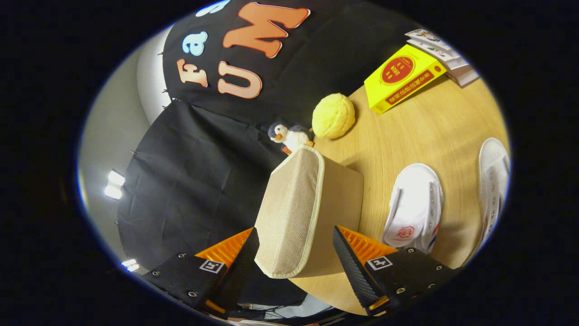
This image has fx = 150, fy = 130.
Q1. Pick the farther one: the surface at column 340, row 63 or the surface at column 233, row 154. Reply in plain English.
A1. The surface at column 233, row 154 sits farther back.

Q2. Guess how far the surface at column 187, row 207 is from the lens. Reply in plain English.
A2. It's 83.5 cm away.

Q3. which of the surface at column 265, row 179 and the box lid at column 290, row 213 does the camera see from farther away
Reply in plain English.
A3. The surface at column 265, row 179 sits farther back.

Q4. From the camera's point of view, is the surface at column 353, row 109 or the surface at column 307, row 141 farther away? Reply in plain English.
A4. The surface at column 307, row 141 is more distant.

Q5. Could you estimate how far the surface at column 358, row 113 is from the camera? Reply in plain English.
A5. Its depth is about 42.4 cm.

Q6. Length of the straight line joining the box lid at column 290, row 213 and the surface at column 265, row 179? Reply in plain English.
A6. Just about 87.3 cm.

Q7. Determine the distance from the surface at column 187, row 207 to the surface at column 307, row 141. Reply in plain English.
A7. roughly 96.5 cm

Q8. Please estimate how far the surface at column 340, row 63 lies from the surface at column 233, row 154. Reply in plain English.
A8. Around 93.3 cm.

